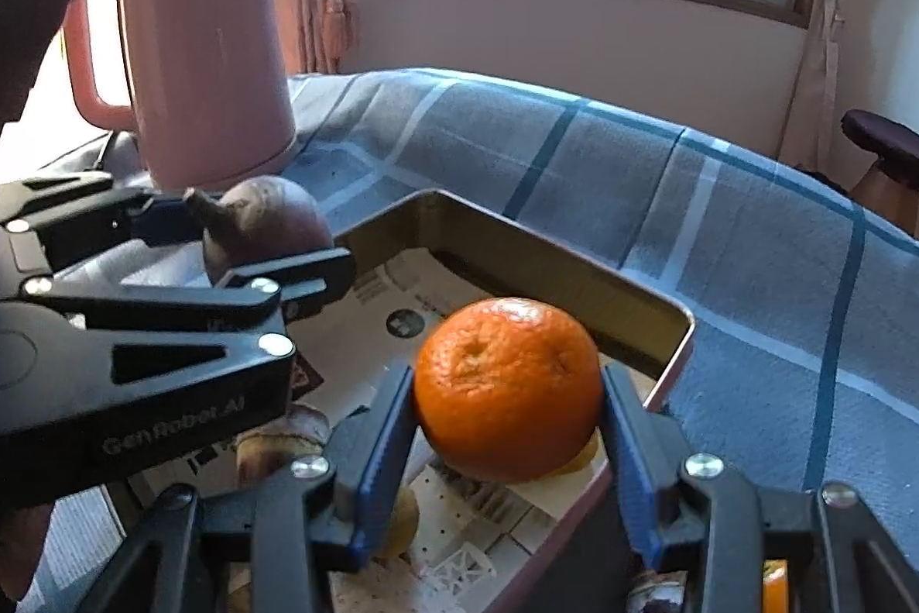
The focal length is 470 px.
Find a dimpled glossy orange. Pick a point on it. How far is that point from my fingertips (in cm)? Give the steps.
Where the fingertips would meet: at (508, 386), depth ≈ 12.9 cm
Dimpled glossy orange: at (509, 389), depth ≈ 9.6 cm
Forward = object depth - fingertip depth = 9.6 - 12.9 = -3.3 cm
Right of the fingertips ≈ 0.0 cm
Down from the fingertips ≈ -0.9 cm
Total distance = sqrt(forward^2 + right^2 + down^2) = sqrt((-3.3)^2 + 0.0^2 + (-0.9)^2) = 3.4 cm
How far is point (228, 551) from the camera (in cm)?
6.1
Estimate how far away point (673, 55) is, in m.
1.44
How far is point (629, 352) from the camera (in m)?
0.21
